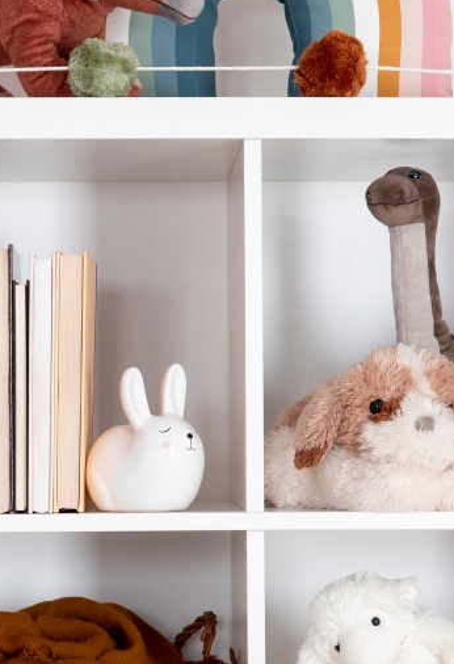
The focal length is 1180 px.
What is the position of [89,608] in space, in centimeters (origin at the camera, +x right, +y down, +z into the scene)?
(-15, 29, 124)

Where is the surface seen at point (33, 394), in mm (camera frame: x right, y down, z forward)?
(-185, 60, 1124)

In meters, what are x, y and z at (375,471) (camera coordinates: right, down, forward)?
(0.14, 0.14, 1.16)

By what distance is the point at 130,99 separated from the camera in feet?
3.67

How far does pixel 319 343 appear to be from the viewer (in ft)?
4.67

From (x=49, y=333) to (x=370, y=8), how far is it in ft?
1.70

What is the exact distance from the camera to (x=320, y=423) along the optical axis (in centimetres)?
118

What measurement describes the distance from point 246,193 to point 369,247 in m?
0.34

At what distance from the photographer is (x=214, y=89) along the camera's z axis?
1371mm

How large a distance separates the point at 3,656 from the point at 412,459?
0.45 meters

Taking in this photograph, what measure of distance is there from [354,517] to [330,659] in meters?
0.18

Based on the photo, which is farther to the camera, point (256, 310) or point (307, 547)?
point (307, 547)

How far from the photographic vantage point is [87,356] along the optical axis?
44.9 inches

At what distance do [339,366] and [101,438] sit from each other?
0.39m

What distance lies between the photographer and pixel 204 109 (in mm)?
1122

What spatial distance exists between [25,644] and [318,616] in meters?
0.30

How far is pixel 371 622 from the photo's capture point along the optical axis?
3.93ft

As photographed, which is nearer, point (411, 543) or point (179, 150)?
point (179, 150)

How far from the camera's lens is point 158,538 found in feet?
4.52

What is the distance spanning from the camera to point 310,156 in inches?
48.8

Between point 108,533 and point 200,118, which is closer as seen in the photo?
point 200,118
